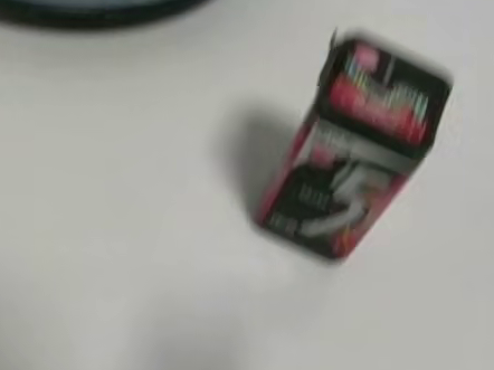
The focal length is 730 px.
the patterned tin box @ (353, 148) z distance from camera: 24 cm
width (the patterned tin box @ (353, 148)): 4 cm
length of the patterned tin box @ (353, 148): 8 cm
